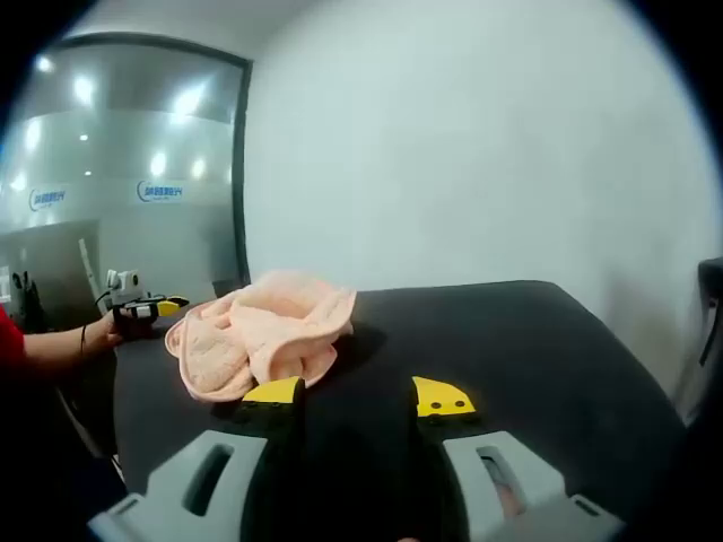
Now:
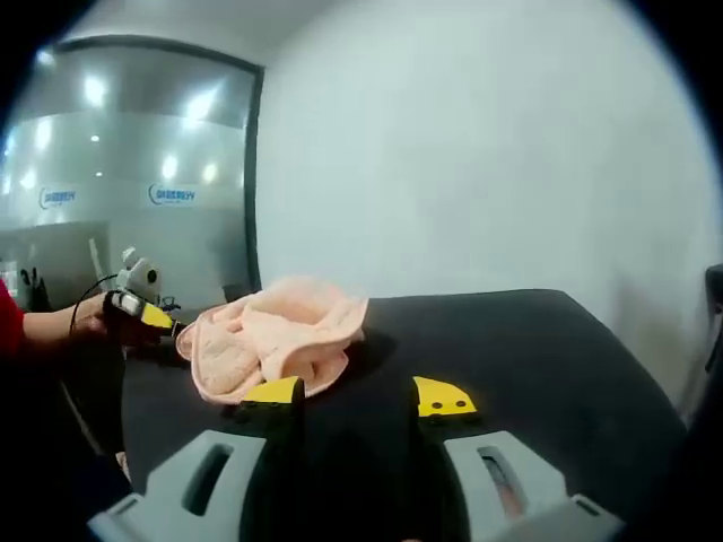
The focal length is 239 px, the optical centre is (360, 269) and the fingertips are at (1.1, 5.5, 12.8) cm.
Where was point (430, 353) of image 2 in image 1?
[424, 347]
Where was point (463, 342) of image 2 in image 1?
[455, 334]
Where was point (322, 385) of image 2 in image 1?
[311, 380]
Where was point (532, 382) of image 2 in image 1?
[526, 374]
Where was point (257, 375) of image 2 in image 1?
[246, 371]
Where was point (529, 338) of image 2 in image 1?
[523, 329]
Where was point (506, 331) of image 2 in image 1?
[500, 322]
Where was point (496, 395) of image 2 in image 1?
[490, 389]
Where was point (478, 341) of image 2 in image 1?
[470, 333]
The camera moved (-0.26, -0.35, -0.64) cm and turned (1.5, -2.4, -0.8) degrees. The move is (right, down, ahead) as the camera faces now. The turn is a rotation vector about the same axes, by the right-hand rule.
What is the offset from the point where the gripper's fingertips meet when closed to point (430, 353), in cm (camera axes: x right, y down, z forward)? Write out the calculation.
In image 1: (424, 347)
Lens distortion: small
With the camera's turn undone = (424, 347) rotated by (-1.5, 2.4, 0.8) degrees = (434, 356)
Disparity in x = 434 − 430 = 4 px, too small to triangulate
Depth ≈ 25.4 cm
Right of the camera ≈ 8.1 cm
Down from the camera ≈ 9.7 cm
Offset = (right, down, depth) − fingertips = (8.1, 9.7, 25.4) − (1.1, 5.5, 12.8) = (7.0, 4.2, 12.6) cm
Between the fingers? no
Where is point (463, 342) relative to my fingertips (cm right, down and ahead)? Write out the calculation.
In image 1: (455, 334)
Lens distortion: small
With the camera's turn undone = (455, 334) rotated by (-1.5, 2.4, 0.8) degrees = (467, 343)
Disparity in x = 467 − 463 = 4 px, too small to triangulate
Depth ≈ 26.6 cm
Right of the camera ≈ 12.7 cm
Down from the camera ≈ 9.1 cm
Offset = (right, down, depth) − fingertips = (12.7, 9.1, 26.6) − (1.1, 5.5, 12.8) = (11.6, 3.6, 13.8) cm
Between the fingers? no
